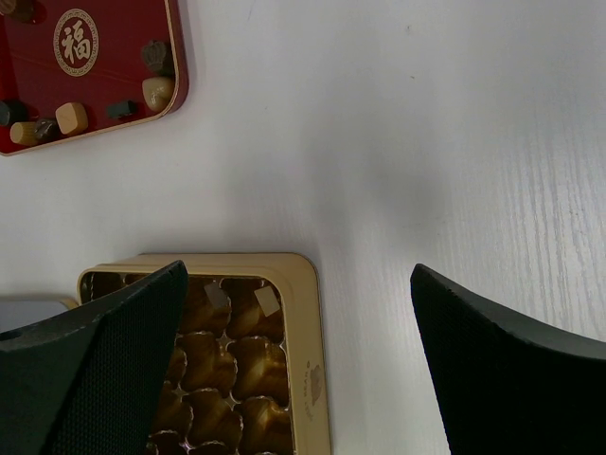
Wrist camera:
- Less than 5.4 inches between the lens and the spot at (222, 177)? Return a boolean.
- False
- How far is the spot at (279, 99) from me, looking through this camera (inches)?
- 10.3 inches.
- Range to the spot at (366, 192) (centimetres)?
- 24.9 centimetres.
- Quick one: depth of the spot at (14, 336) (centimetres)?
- 7.5 centimetres.
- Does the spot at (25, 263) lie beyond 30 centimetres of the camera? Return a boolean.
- True
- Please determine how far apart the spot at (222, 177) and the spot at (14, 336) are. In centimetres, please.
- 22.2 centimetres.
